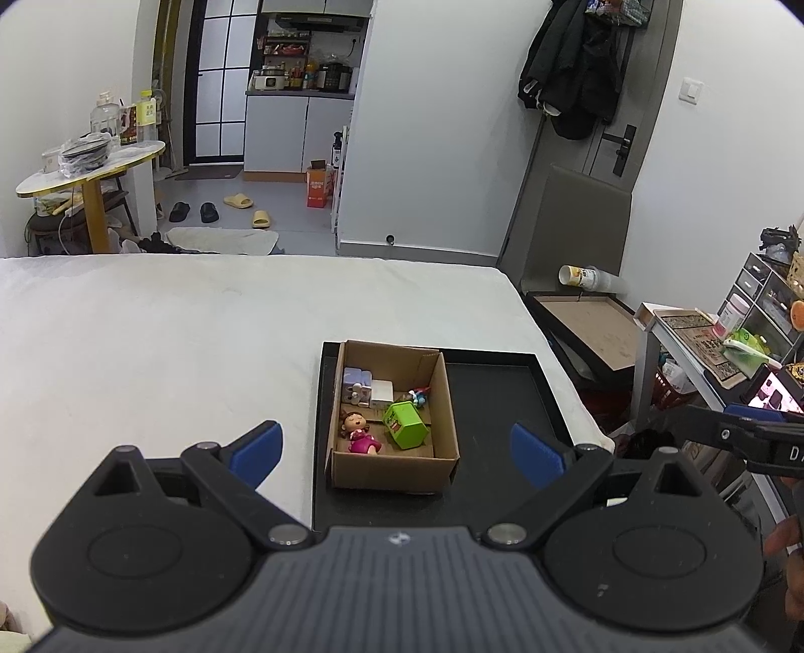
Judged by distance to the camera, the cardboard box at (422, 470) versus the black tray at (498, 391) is closer.
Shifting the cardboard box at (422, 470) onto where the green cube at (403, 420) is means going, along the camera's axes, 2.2 cm to the left, 4.3 cm up and 8.0 cm forward.
